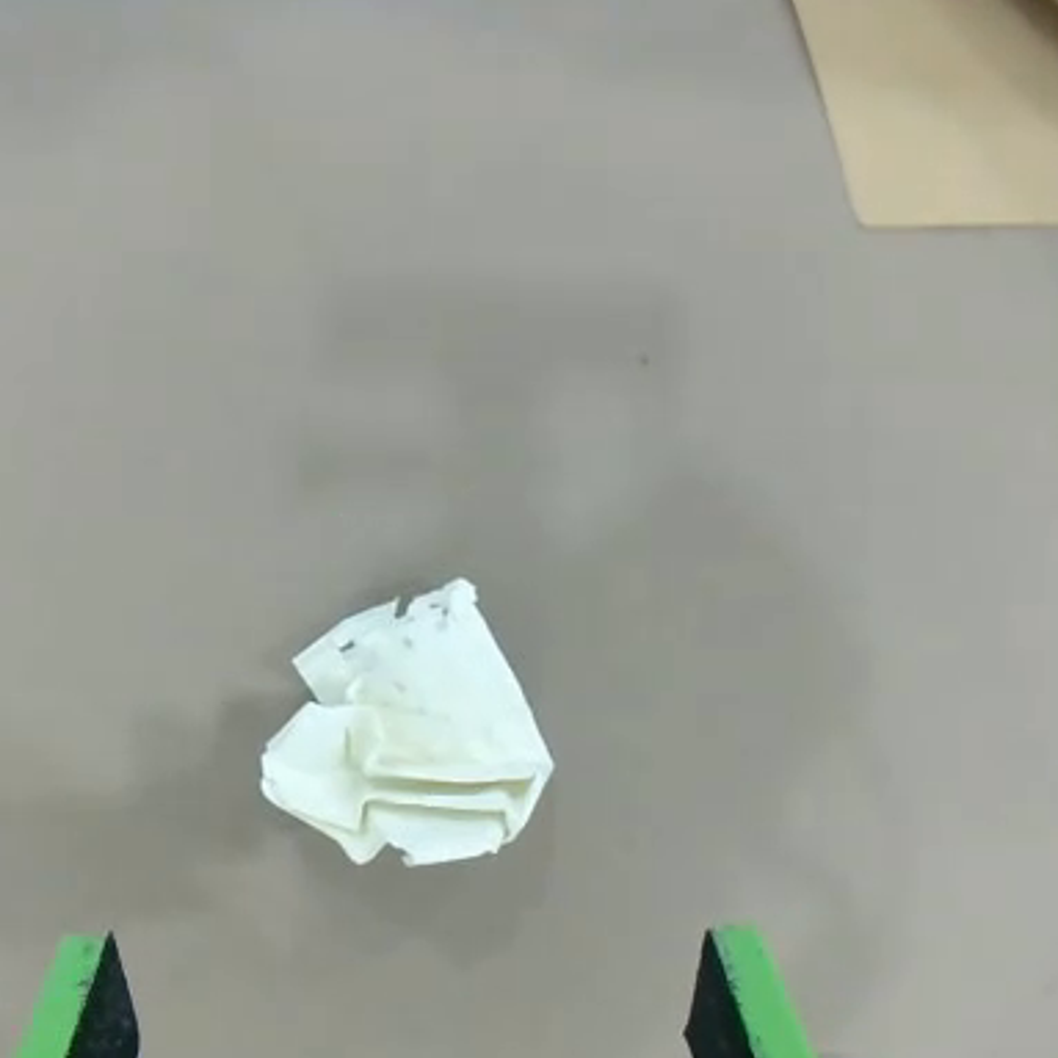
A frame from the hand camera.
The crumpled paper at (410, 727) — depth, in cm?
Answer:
Somewhere near 21.9 cm.
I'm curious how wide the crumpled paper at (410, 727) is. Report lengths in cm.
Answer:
6.0 cm, roughly.
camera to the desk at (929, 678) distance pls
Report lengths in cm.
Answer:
The depth is 22.9 cm.
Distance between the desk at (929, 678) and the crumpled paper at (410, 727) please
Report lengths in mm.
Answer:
Approximately 129 mm.
